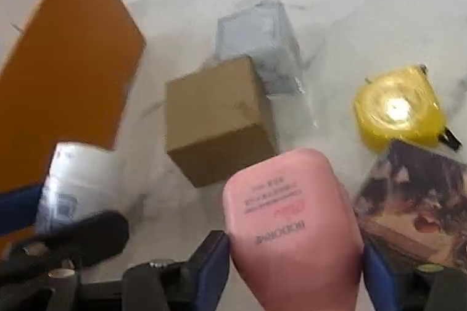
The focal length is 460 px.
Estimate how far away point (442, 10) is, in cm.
32.3
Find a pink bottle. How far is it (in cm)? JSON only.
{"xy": [293, 213], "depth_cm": 13.7}
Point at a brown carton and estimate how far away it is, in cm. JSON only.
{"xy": [219, 121], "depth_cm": 25.1}
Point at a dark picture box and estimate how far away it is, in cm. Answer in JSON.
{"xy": [447, 213], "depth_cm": 20.8}
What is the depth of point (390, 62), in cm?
30.5
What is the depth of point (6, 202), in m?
0.164
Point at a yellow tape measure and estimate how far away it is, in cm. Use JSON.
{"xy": [398, 105], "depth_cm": 25.7}
